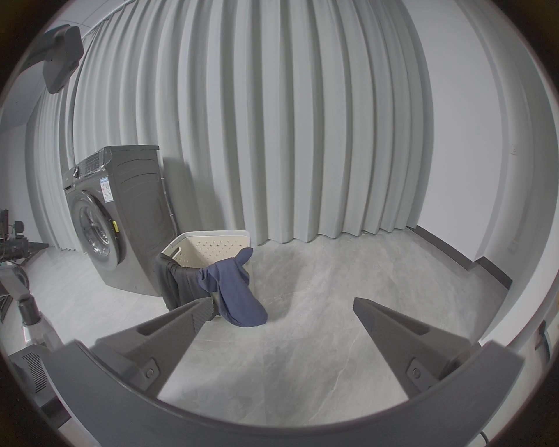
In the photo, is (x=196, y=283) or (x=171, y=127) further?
(x=171, y=127)

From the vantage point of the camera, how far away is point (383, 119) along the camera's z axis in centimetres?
88.5

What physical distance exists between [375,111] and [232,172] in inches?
45.64

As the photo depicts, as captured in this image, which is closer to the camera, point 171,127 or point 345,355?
point 345,355

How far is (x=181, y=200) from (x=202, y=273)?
2.663 feet

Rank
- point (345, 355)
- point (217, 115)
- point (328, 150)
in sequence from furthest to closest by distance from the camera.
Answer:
point (328, 150) → point (217, 115) → point (345, 355)

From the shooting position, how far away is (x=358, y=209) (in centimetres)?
117.3

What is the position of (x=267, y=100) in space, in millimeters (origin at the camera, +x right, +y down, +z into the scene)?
(-79, -813, 831)

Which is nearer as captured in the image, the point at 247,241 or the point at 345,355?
the point at 345,355

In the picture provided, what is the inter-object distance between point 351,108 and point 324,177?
21.93 inches

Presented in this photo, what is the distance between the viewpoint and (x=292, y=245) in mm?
1222

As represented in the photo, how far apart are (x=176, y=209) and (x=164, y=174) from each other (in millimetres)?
274

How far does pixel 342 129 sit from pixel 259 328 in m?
1.265

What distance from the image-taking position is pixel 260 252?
3.764 feet

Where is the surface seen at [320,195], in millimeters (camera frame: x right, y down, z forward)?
(320, -218, 1158)

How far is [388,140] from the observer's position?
939 millimetres

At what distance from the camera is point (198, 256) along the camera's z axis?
29.86 inches

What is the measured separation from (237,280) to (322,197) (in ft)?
3.070

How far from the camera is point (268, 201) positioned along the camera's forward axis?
1.134 meters

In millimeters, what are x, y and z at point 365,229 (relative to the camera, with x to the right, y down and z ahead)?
(789, 51, 1295)

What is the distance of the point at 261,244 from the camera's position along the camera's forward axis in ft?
4.082

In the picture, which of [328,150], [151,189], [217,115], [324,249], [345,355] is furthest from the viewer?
[324,249]

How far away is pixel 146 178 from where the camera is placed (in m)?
0.650
